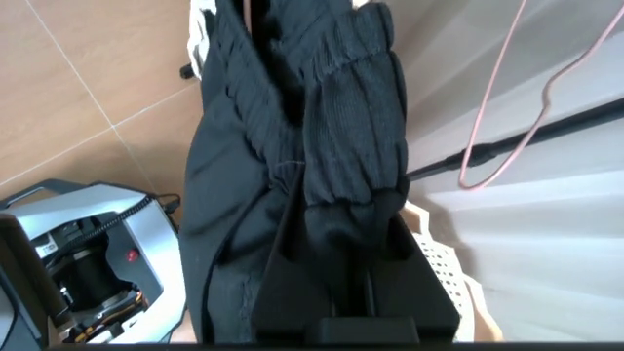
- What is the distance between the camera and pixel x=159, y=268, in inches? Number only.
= 35.2
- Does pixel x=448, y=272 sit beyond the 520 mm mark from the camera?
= yes
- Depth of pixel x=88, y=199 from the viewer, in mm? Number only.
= 868
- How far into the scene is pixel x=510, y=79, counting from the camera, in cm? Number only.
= 72.2
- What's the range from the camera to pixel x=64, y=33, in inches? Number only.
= 45.4
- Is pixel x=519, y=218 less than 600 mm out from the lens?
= no
